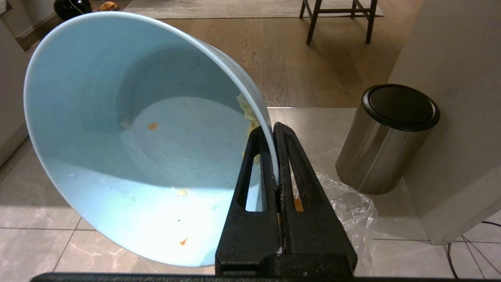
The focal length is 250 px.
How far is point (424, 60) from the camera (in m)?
0.782
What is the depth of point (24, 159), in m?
1.004
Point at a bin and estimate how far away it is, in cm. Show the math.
Pixel: (397, 114)
Opposite edges: (353, 118), (413, 157)
Size in pixels = sqrt((413 - 353)^2 + (157 - 118)^2) = 72 px
Physical size: about 20.0 cm
Depth = focal length * physical size / size in pixels = 250 * 20.0 / 72 = 69.4 cm
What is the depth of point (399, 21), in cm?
180.4
